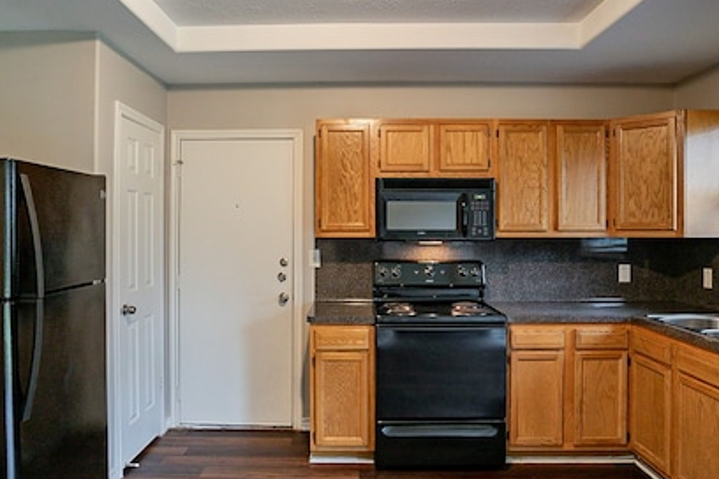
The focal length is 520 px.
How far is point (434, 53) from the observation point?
296 centimetres

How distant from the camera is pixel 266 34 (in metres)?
2.87

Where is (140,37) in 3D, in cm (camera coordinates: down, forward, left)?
(-105, 265, 114)

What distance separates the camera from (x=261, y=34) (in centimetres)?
287

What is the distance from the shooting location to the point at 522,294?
3.64 m

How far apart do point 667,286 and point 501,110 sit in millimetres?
1646

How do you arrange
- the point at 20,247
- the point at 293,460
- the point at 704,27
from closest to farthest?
the point at 20,247
the point at 704,27
the point at 293,460

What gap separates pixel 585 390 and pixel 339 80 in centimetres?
246

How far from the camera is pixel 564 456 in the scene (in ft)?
10.3

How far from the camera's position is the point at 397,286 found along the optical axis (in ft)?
11.5

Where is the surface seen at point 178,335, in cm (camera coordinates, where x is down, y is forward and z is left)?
(66, 357, 125)

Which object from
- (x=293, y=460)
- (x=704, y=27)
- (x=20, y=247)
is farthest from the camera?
(x=293, y=460)

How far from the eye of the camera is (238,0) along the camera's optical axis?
2559 mm

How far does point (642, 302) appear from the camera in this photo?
3632 millimetres

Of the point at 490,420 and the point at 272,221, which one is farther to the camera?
the point at 272,221

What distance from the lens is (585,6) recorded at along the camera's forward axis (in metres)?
2.68

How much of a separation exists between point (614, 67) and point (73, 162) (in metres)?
3.19

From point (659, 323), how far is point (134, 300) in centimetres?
294

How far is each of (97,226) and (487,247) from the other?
8.00 feet

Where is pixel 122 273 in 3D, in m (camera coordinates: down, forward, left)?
(0.19, 2.88, 1.33)

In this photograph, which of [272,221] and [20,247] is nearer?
[20,247]

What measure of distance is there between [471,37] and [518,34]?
26 centimetres

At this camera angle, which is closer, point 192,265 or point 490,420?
point 490,420
